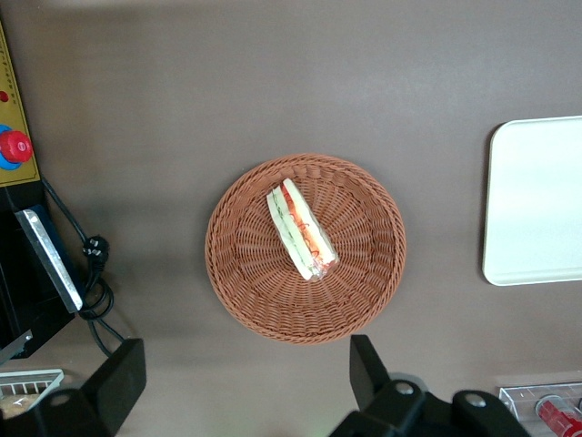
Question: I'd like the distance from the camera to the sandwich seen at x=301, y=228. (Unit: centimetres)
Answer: About 47.3 cm

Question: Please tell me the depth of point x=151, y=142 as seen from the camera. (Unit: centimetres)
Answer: About 52.5 cm

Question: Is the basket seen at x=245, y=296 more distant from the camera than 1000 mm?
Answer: No

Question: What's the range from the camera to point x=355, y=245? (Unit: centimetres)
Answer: About 55.4 cm

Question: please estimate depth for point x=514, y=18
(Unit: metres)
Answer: About 0.493 m

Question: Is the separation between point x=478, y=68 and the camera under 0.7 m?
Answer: Yes

